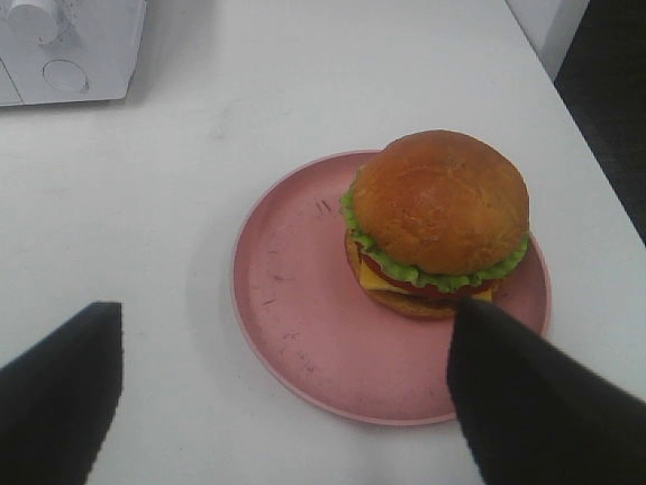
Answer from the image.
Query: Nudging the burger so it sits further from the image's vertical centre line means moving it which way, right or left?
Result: Right.
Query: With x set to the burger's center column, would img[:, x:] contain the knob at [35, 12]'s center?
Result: No.
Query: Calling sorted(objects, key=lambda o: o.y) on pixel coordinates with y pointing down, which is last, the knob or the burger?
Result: The burger.
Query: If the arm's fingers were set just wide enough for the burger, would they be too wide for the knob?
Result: Yes.
